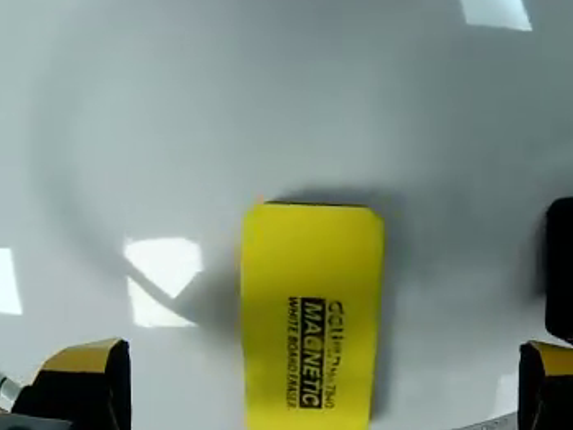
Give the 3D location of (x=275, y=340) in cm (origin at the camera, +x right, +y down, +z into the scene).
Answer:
(-0.4, 4.5, 11.8)

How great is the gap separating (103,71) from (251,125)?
8.8 cm

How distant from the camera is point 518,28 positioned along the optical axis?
5.09 inches

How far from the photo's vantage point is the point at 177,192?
146 mm

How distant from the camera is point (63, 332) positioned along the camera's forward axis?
15.5cm

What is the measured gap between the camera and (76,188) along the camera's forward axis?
0.151 meters

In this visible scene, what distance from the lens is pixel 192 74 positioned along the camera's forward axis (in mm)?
145

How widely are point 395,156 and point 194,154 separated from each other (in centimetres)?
8.6

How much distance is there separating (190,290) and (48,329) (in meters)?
0.102

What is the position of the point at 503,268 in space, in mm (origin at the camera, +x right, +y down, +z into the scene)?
(98, 26, 134)

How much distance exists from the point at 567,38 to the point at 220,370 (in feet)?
0.832

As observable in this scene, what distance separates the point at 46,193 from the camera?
15.3 centimetres

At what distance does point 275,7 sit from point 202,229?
10.7 centimetres

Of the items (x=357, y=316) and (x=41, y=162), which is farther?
(x=41, y=162)

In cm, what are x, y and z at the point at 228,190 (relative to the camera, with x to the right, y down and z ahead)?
(-2.5, -1.0, 14.4)

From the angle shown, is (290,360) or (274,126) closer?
(290,360)

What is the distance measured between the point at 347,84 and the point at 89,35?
145mm

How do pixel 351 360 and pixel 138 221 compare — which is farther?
pixel 138 221

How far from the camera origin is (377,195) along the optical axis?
0.139m

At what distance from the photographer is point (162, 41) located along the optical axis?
0.478ft

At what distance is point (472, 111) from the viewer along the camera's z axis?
0.134m
